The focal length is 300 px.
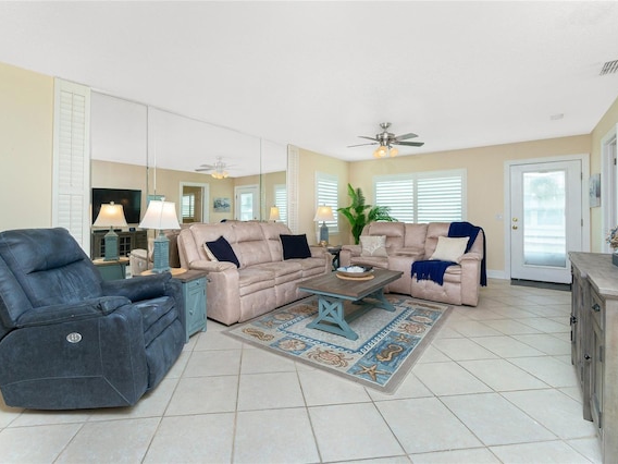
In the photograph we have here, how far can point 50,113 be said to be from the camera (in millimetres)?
2676

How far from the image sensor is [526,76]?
286 centimetres

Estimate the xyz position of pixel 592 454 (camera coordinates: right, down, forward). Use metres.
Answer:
(1.32, 1.04, 1.49)

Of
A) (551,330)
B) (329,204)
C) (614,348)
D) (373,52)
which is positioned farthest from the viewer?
(329,204)

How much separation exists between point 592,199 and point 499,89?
2.66m

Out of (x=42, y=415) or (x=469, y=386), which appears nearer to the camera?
(x=42, y=415)

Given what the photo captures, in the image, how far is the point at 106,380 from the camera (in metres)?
1.63

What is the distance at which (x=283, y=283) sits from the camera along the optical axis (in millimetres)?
3738

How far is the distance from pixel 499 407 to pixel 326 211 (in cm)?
393

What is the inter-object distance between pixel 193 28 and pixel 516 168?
551 centimetres

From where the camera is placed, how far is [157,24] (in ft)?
6.42

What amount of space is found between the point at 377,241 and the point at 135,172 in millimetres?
3517

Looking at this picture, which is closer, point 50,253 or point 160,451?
point 160,451

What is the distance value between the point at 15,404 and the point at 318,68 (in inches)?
122

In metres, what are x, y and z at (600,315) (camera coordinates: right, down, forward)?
(1.30, 0.37, 1.43)

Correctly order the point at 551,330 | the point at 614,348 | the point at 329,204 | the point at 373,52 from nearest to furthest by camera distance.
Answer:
the point at 614,348 → the point at 373,52 → the point at 551,330 → the point at 329,204

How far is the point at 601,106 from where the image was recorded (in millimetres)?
3672

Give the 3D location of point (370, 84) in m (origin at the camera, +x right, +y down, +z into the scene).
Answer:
(0.58, -1.41, 2.94)

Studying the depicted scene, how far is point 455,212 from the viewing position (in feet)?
19.6

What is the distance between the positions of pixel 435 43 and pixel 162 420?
3.05 meters

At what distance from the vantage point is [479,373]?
7.34 ft

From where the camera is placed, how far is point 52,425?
5.24 ft

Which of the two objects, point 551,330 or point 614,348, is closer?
point 614,348
